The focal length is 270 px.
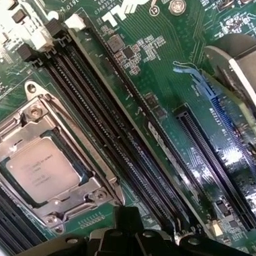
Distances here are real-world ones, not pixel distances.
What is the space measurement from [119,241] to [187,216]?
0.292 feet

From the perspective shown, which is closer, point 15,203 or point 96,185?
point 96,185

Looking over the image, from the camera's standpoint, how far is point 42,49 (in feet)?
0.439

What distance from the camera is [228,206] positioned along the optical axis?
0.577 feet

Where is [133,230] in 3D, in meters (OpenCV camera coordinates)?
(0.002, 0.046, 0.119)

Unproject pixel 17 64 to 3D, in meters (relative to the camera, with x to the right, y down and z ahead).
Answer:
(-0.067, -0.038, 0.155)

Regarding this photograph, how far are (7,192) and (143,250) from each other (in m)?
0.131

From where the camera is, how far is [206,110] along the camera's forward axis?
155 millimetres

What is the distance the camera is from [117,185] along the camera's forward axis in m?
0.176

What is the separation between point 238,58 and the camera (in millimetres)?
80

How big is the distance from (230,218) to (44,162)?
0.419 feet

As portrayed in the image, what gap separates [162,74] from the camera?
5.88 inches

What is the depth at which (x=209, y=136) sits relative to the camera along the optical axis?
161mm

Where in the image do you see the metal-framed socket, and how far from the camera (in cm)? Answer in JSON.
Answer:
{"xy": [48, 164], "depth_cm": 16.9}

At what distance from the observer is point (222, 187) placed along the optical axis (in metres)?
0.161

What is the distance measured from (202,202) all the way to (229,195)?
20 mm

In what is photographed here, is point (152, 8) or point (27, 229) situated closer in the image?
point (152, 8)

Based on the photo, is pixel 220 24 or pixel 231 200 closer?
pixel 220 24
